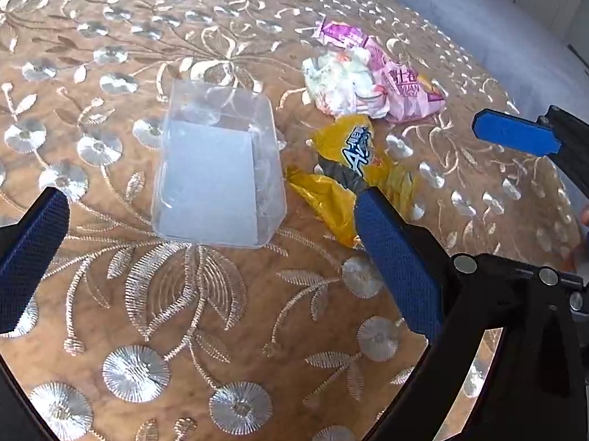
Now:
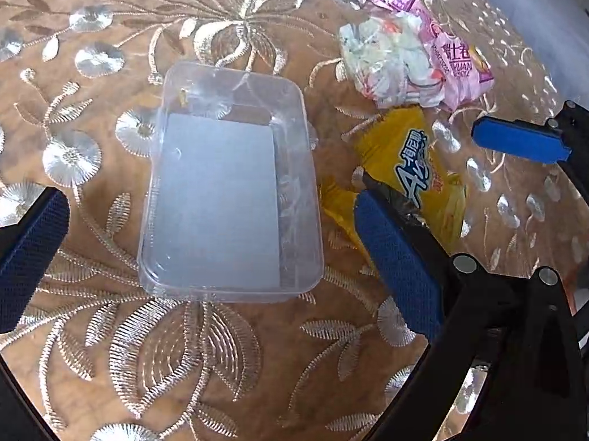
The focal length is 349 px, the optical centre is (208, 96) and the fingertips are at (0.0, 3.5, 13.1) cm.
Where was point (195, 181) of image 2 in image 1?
[192, 166]
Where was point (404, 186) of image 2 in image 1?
[348, 161]
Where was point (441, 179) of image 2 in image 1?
[380, 158]
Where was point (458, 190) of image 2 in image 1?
[401, 173]
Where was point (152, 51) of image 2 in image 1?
[159, 79]
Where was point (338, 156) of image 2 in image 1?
[303, 155]
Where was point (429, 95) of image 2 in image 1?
[376, 107]
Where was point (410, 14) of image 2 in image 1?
[361, 49]
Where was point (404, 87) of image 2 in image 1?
[354, 101]
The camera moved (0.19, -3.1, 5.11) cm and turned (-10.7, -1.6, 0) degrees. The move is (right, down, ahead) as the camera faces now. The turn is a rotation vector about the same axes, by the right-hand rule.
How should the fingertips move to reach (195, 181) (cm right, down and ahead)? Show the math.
Match in image 1: (192, 166)
Lens distortion: small
With the camera's turn undone = (192, 166) rotated by (10.7, 1.6, 0) degrees = (202, 100)
Shift in y = 100 - 181 = -81 px
Pixels from centre = 100 - 96 = 4 px
Depth = (focal length * move down - pixels from centre * move ahead) / shift = (349 * (-3.1) - 4 * 5.11) / (-81) = (-1081.9 - 20.44) / (-81) = -1102.34 / (-81) = 13.6 cm
Right of the camera = (x - centre x) * depth / focal length = (195 - 208) * 13.6 / 349 = -0.5 cm
Down from the camera = (y - centre y) * depth / focal length = (181 - 96) * 13.6 / 349 = 3.3 cm
From the fingertips = (right, down, depth) - fingertips = (-0.5, 3.3, 13.6) - (0.0, 3.5, 13.1) = (-0.5, -0.2, 0.5) cm
Between the fingers? maybe
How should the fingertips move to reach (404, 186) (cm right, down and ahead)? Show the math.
Match in image 1: (348, 161)
Lens distortion: noticeable, but triangulation still works here
With the camera's turn undone = (348, 161) rotated by (10.7, 1.6, 0) degrees = (357, 95)
Shift in y = 95 - 186 = -91 px
Pixels from centre = 95 - 96 = -1 px
Depth = (focal length * move down - pixels from centre * move ahead) / shift = (349 * (-3.1) - (-1) * 5.11) / (-91) = (-1081.9 - (-5.11)) / (-91) = -1076.79 / (-91) = 11.8 cm
Right of the camera: about 7.6 cm
Down from the camera: about 3.5 cm
From the fingertips = (right, down, depth) - fingertips = (7.6, 3.5, 11.8) - (0.0, 3.5, 13.1) = (7.6, 0.0, -1.3) cm
Between the fingers? no
